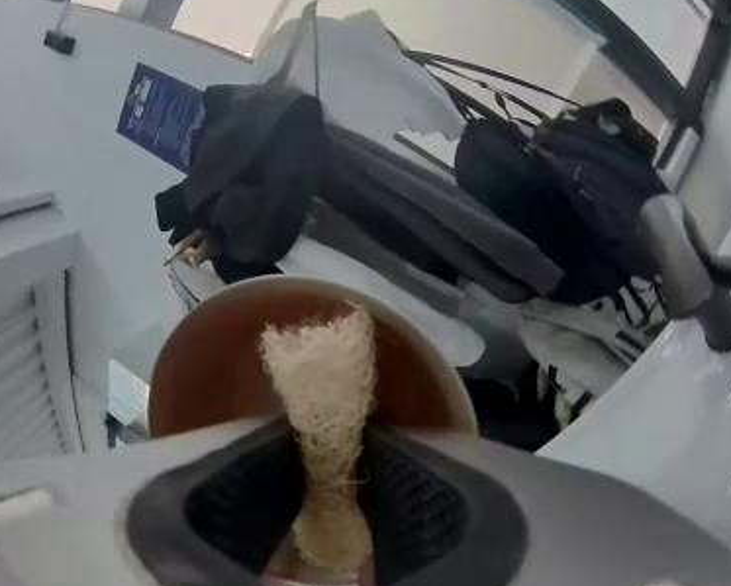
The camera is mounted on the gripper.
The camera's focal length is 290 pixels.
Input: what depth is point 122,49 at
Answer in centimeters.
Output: 69.9 cm
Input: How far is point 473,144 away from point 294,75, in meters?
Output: 0.420 m
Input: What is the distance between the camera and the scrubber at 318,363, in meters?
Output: 0.090 m
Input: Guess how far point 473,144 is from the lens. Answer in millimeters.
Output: 586 mm
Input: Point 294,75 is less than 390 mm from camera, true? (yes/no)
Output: No
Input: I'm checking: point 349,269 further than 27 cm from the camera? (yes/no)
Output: Yes
